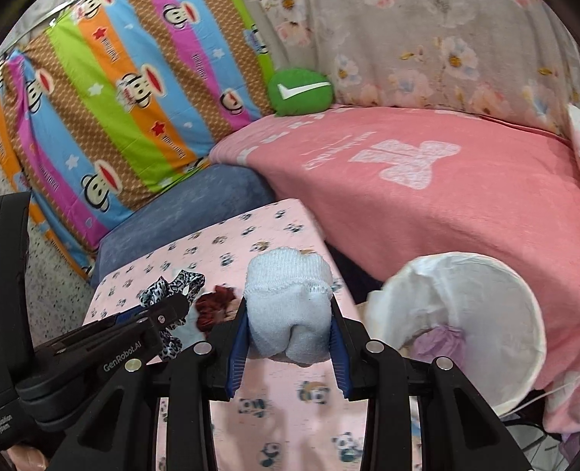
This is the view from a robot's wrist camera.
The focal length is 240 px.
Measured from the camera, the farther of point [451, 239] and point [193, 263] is point [193, 263].
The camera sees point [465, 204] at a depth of thirty-two centimetres.
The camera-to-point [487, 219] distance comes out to twenty-eight centimetres.
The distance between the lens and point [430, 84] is sixty-eight centimetres.
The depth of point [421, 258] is thirty centimetres.
